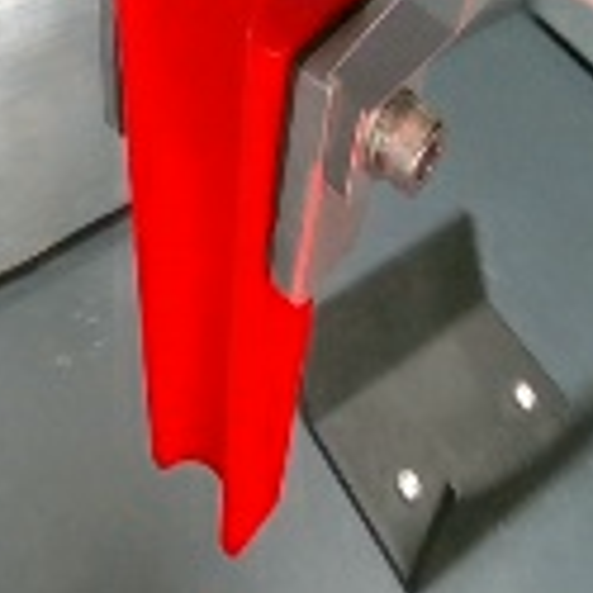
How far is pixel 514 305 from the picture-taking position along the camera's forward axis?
1.437 feet

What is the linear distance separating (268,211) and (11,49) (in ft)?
1.011

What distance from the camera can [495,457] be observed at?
1.241 feet

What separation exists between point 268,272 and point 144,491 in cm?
22.2

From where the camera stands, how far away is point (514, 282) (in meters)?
0.447

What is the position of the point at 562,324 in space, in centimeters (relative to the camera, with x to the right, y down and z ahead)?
(14.3, 1.2, 43.4)

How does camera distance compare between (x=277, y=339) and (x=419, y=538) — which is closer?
(x=277, y=339)

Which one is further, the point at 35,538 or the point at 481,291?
the point at 481,291

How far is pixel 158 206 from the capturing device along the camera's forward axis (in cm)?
17.5

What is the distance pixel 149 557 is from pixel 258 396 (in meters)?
0.176

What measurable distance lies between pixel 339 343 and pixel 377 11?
0.269 m

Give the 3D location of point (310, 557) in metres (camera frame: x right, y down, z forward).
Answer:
(0.006, 0.091, 0.349)

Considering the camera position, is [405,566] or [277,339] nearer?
[277,339]

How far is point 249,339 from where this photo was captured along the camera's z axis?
0.561ft

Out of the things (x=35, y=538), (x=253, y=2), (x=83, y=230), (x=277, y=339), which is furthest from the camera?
(x=83, y=230)

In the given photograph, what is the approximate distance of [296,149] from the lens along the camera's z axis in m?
0.129

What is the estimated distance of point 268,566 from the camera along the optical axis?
1.129 ft

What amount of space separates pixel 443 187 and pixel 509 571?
0.189 m

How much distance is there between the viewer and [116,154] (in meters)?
0.428

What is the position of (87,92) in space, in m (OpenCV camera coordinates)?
(-0.120, -0.089, 0.418)

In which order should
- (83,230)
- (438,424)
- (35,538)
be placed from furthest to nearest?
(83,230) → (438,424) → (35,538)

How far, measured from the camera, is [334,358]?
14.89 inches
